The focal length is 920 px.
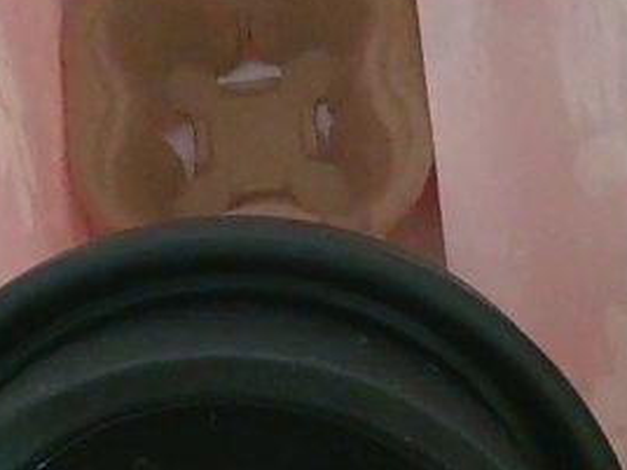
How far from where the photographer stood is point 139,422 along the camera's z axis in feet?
0.242

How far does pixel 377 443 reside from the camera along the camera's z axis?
75 millimetres

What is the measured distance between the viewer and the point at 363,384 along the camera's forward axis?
0.239 ft

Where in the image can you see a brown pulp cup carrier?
(249,111)

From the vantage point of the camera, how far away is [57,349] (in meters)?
0.081

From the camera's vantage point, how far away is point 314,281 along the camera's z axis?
8.6cm

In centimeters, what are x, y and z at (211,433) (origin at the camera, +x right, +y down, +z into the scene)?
(-0.8, 1.6, 7.4)

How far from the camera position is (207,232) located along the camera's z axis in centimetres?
8.5

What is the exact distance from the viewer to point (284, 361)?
0.072 m

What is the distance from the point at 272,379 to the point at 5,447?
22 millimetres

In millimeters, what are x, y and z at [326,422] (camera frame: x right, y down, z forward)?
(1, 15, 74)

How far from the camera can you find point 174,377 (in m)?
0.071

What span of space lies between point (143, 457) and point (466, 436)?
0.087ft
